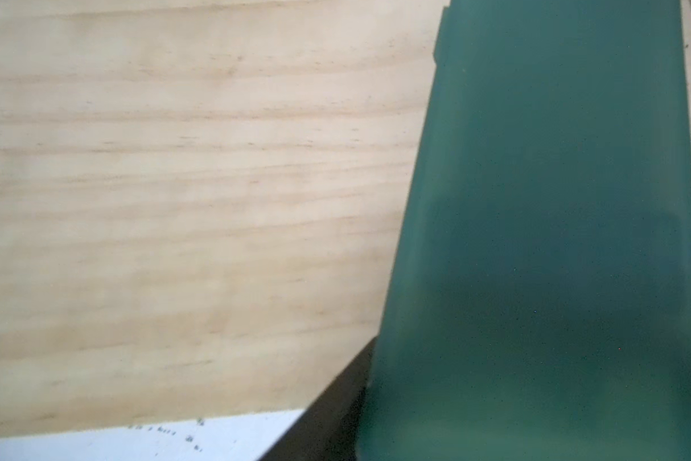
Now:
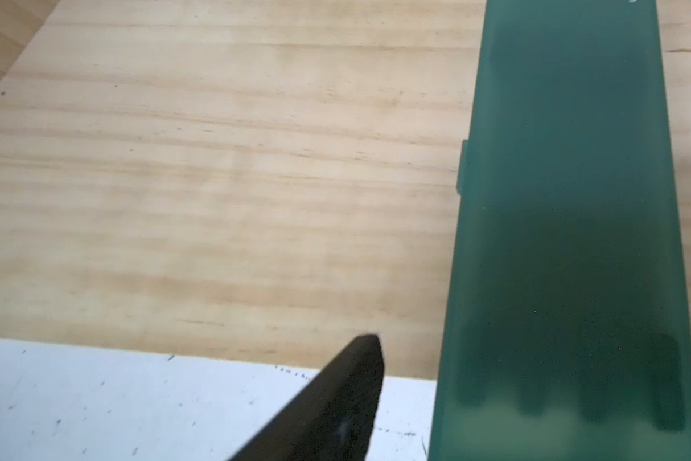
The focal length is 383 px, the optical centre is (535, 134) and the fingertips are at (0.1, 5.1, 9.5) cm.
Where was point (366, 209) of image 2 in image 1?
[192, 208]
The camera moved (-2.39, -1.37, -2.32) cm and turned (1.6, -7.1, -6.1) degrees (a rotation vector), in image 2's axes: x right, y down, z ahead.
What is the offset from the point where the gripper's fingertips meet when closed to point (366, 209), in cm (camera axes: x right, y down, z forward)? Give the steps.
In image 1: (192, 208)
Lens distortion: small
Corrected for the turn = (192, 208) rotated by (-1.6, 7.1, 6.1) degrees = (262, 180)
Parallax in x = 262 − 366 = -104 px
Pixels from centre = 262 − 535 = -273 px
Depth = (focal length × move right − pixels from centre × move ahead) ÷ parallax = (383 × (-2.39) − (-273) × (-2.32)) ÷ (-104) = (-915.37 − 633.36) ÷ (-104) = -1548.73 ÷ (-104) = 14.9 cm
Right of the camera ≈ -6.6 cm
Down from the camera ≈ 2.7 cm
From the fingertips = (right, down, depth) − fingertips = (-6.6, 2.7, 14.9) − (0.1, 5.1, 9.5) = (-6.7, -2.4, 5.4) cm
Would the fingertips close on that exact spot? no
